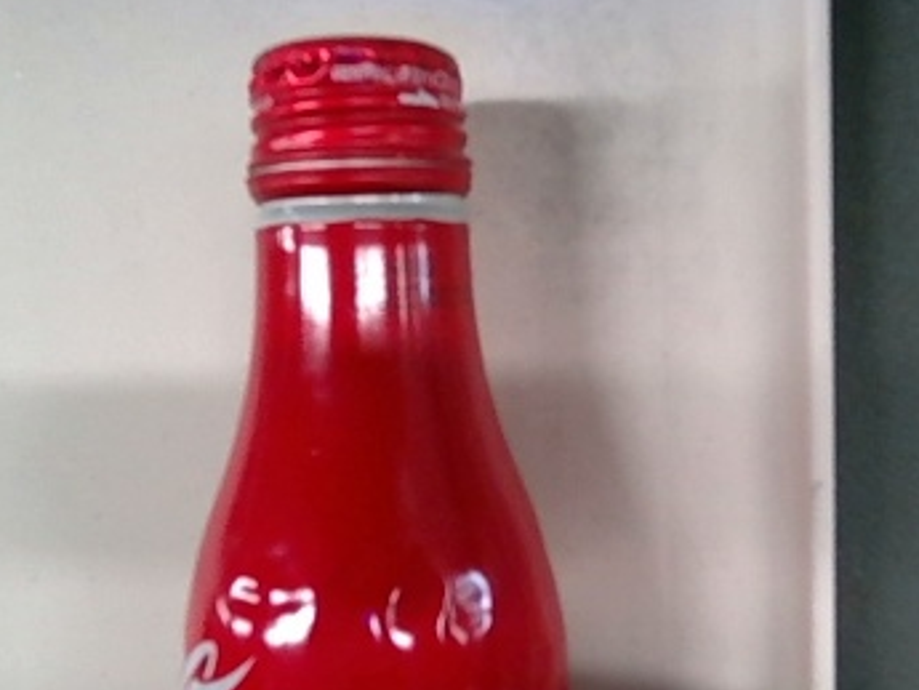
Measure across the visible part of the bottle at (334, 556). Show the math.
True size ≈ 4.5 cm
Edges: (201, 556), (544, 556)
Apparent size = 544 - 201 = 343 px
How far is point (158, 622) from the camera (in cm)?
18.9
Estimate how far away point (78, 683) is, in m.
0.20
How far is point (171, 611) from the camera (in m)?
0.19
